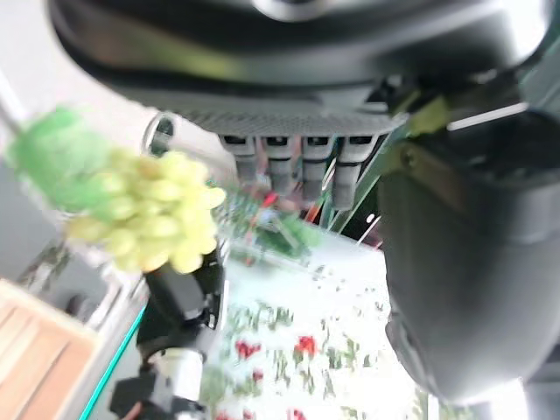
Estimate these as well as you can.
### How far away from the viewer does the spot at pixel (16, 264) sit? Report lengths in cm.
45.3 cm.

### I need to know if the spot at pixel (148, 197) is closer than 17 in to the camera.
Yes.

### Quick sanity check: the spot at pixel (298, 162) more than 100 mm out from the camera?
Yes.

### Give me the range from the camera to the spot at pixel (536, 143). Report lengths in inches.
2.0 in.

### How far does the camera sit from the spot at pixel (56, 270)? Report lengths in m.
0.555 m.

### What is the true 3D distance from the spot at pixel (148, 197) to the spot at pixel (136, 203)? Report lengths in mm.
9 mm.

